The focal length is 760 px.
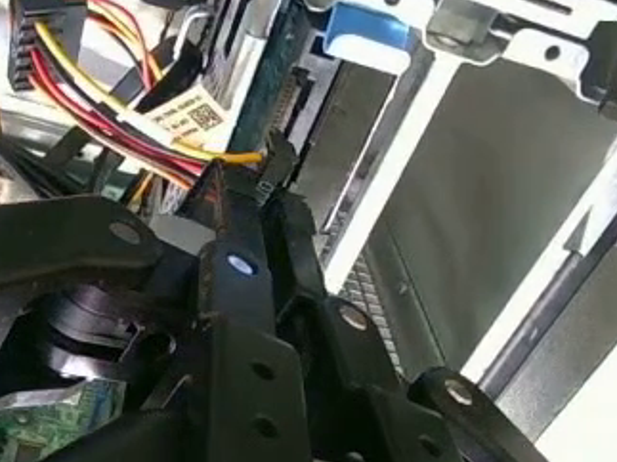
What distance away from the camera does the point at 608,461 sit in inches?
19.51

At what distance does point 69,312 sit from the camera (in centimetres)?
10.3

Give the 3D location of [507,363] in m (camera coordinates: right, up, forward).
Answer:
(0.048, -0.033, 0.193)

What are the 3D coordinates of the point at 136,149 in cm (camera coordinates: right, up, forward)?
(-3.9, 1.8, 16.8)

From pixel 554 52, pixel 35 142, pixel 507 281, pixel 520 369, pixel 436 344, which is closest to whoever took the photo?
pixel 554 52

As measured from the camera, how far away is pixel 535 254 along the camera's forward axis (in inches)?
8.65

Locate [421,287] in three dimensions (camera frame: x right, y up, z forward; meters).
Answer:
(0.040, -0.021, 0.283)

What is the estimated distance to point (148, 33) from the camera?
30.0cm

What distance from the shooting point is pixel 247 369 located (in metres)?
0.090

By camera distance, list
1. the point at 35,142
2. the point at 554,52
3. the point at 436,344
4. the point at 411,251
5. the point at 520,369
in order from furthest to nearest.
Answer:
1. the point at 35,142
2. the point at 411,251
3. the point at 436,344
4. the point at 520,369
5. the point at 554,52

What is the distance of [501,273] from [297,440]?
6.49 inches

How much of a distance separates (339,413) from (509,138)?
0.524 feet

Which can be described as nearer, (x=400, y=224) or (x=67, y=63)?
(x=67, y=63)

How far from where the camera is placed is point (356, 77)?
0.165 metres

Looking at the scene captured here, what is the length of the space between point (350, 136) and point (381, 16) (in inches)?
1.14

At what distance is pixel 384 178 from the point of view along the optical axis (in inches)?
7.01

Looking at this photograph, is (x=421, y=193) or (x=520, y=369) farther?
(x=421, y=193)

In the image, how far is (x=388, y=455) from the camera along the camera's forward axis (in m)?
0.092

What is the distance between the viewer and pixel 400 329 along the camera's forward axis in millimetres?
278

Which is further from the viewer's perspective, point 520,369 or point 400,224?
point 400,224

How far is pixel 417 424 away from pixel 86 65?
0.248 meters

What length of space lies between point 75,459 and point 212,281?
0.132 feet

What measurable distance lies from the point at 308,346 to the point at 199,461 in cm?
4.9
